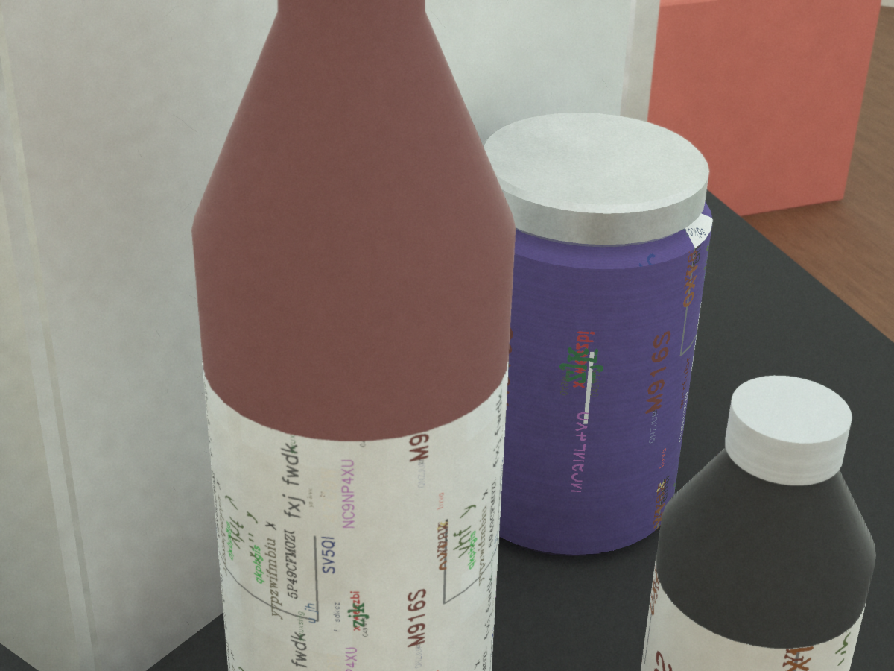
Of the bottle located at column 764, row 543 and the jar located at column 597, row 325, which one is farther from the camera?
The jar.
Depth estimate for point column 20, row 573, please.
16.9 inches.
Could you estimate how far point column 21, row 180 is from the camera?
13.7 inches.
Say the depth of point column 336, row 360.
11.8 inches.
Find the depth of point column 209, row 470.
17.5 inches.
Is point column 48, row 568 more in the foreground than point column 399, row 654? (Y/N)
N.
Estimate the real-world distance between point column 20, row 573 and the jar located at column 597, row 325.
7.8 inches.
